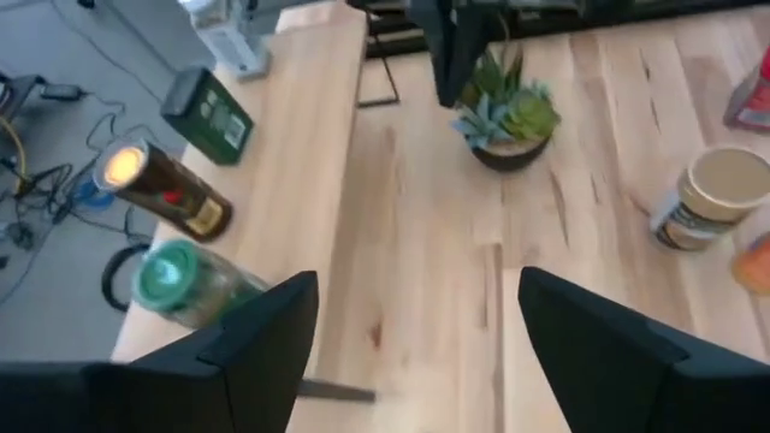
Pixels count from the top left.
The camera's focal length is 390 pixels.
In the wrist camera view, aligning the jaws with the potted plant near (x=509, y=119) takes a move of 12.0 centimeters right and 1.5 centimeters up.
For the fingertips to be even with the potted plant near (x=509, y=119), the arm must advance 33.7 centimeters.
